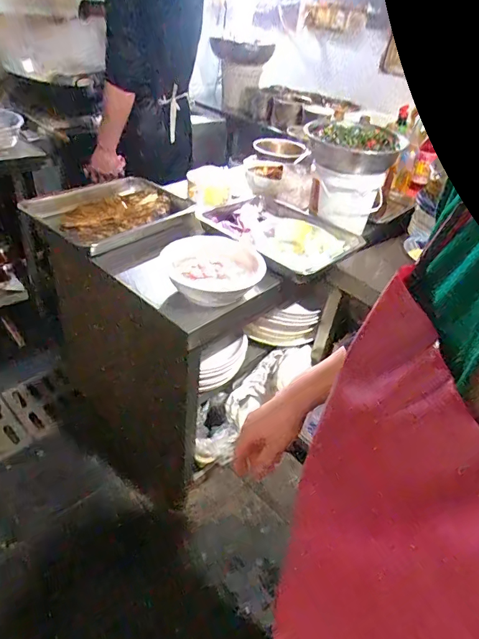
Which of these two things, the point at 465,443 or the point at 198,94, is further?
the point at 198,94

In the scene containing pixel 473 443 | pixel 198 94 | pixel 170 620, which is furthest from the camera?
pixel 198 94

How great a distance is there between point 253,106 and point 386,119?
2.255ft

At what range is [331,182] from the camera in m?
1.077

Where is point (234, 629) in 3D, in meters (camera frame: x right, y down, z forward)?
(-0.014, 0.818, 1.123)

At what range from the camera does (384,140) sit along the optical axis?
1150 millimetres

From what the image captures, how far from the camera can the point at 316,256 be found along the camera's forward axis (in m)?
1.095

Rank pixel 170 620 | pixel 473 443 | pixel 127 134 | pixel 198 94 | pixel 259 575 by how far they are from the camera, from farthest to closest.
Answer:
pixel 198 94 → pixel 127 134 → pixel 259 575 → pixel 170 620 → pixel 473 443

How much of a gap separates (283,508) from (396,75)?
2056mm

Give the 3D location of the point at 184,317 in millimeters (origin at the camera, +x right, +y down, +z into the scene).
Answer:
(-112, -3, 867)

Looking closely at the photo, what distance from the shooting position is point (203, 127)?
2121 millimetres

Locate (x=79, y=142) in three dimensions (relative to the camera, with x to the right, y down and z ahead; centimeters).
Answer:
(-50.3, -55.6, 134.2)

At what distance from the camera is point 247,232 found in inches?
43.66

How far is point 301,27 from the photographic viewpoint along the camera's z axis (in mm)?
2221

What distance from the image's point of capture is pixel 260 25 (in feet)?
7.139

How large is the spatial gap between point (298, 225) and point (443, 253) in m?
0.418

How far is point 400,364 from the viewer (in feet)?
0.821

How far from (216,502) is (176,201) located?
37.12 inches

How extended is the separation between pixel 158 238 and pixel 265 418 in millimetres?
652

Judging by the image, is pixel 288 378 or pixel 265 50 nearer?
pixel 288 378

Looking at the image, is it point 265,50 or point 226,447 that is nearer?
point 226,447

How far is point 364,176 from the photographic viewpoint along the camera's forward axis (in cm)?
110.3

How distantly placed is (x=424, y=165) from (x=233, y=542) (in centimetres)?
143.9
